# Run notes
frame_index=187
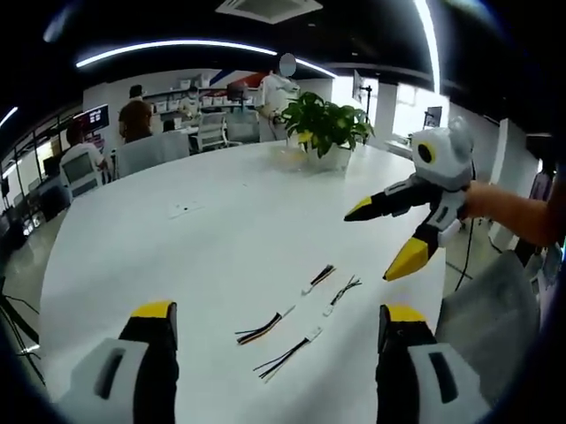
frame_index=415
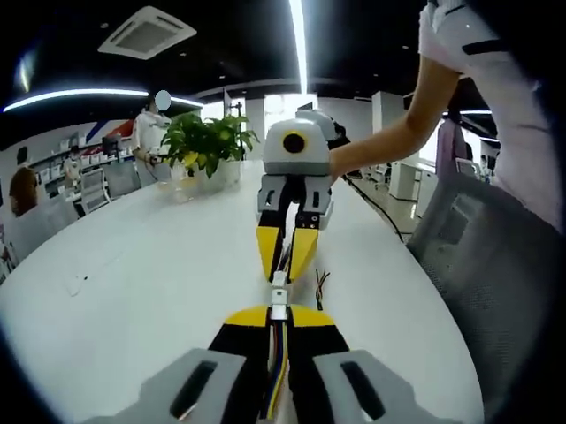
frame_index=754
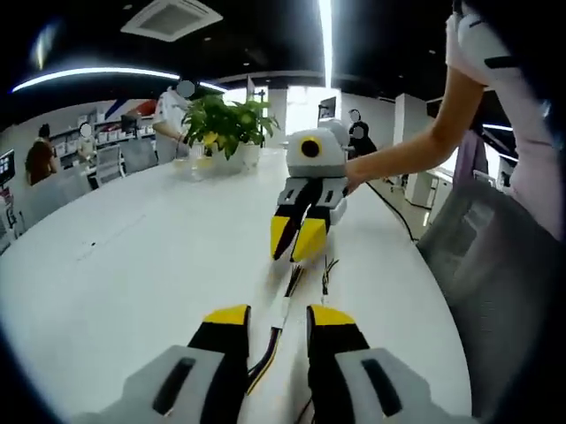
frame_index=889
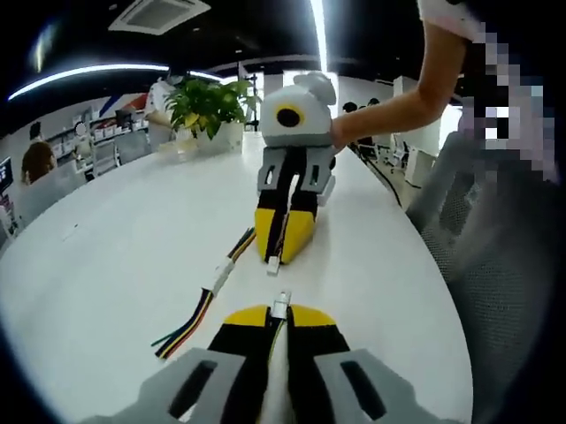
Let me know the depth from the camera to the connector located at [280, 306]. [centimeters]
Approx. 12.1 centimeters.
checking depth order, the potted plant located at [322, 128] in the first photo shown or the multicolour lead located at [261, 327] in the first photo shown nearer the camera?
The multicolour lead.
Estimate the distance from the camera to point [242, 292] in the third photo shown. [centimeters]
Approx. 19.1 centimeters.
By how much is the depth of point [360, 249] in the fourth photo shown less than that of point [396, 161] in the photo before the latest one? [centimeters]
9.5 centimeters.
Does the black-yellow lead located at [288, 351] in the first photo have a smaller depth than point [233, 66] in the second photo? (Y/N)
Y.
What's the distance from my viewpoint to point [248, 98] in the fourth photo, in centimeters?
Approx. 60.0 centimeters.
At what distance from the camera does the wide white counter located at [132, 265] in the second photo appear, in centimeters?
Approx. 25.3 centimeters.
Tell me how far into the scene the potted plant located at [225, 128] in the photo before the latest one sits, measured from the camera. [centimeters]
Approx. 57.9 centimeters.
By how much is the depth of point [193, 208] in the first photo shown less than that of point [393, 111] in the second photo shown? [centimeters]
370.3 centimeters.
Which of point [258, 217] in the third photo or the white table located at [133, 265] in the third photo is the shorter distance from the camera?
The white table located at [133, 265] in the third photo.
